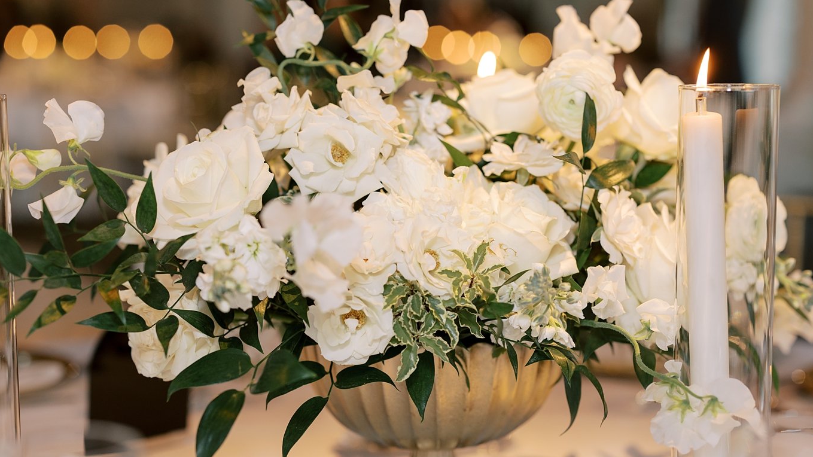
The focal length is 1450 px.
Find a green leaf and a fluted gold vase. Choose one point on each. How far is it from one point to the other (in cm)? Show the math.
Green leaf: at (212, 369), depth ≈ 82.2 cm
Fluted gold vase: at (437, 438), depth ≈ 95.3 cm
Gap in the image plane ≈ 14.1 cm
Depth gap = 95.3 − 82.2 = 13.1 cm
Straight-line distance = √(gap in the image plane² + depth gap²) = √(14.1² + 13.1²) = 19.2 cm
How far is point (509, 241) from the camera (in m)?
0.86
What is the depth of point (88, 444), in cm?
76.5
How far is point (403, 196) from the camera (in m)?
0.88
